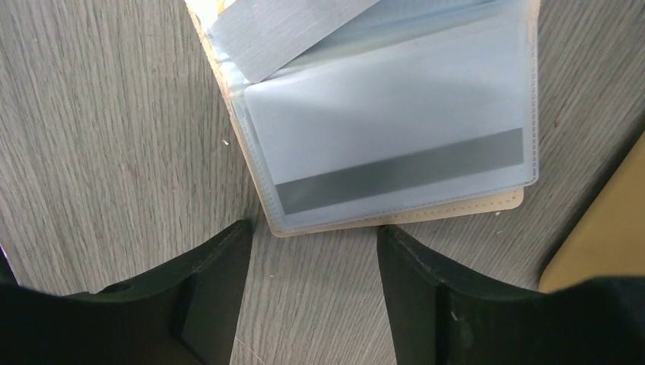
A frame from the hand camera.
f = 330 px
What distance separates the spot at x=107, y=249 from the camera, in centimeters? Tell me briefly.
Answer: From the viewpoint of this photo, the spot at x=107, y=249 is 15.9 cm away.
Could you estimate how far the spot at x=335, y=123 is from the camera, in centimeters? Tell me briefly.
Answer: The camera is separated from the spot at x=335, y=123 by 10.9 cm.
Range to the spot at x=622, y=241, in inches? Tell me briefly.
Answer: Measured from the camera, the spot at x=622, y=241 is 4.6 in away.
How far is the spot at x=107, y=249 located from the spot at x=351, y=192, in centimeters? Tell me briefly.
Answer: The spot at x=351, y=192 lies at a distance from the spot at x=107, y=249 of about 12.4 cm.
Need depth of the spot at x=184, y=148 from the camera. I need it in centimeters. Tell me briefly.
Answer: In this image, the depth of the spot at x=184, y=148 is roughly 12.8 cm.
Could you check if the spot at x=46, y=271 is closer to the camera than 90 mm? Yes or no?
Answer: No.
